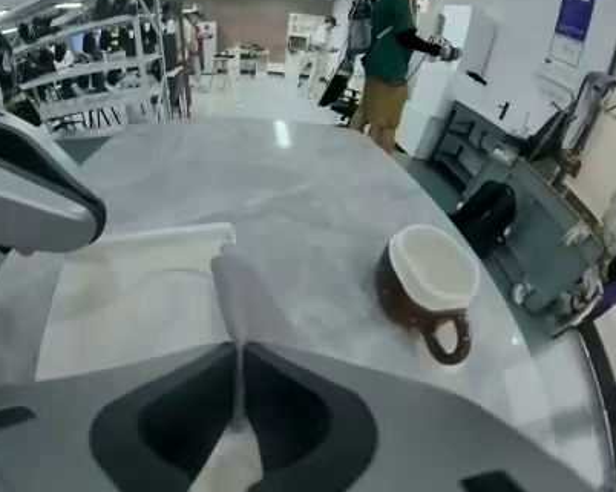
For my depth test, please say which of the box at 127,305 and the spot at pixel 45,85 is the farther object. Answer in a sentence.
When the box at 127,305 and the spot at pixel 45,85 are compared by camera distance, the farther is the spot at pixel 45,85.
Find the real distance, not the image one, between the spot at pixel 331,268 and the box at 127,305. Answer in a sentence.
A string stretched from the spot at pixel 331,268 to the box at 127,305 would measure 21.1 cm.
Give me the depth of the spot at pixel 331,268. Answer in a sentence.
The range from the camera to the spot at pixel 331,268 is 27.5 cm.
